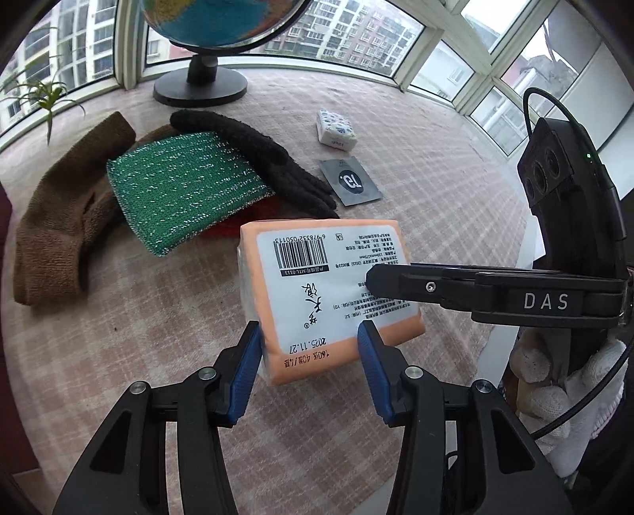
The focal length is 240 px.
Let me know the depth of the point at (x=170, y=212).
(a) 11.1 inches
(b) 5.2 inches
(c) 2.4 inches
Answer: (b) 5.2 inches
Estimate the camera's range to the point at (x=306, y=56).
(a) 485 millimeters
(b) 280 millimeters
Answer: (a) 485 millimeters
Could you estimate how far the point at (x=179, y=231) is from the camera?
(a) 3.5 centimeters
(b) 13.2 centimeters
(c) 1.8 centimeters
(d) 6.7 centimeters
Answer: (b) 13.2 centimeters
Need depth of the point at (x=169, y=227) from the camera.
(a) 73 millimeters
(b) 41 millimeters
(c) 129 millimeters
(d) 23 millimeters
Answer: (c) 129 millimeters
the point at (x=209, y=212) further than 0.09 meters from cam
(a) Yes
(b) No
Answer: (a) Yes
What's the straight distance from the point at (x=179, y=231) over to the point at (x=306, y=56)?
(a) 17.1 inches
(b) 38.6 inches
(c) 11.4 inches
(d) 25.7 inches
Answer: (d) 25.7 inches
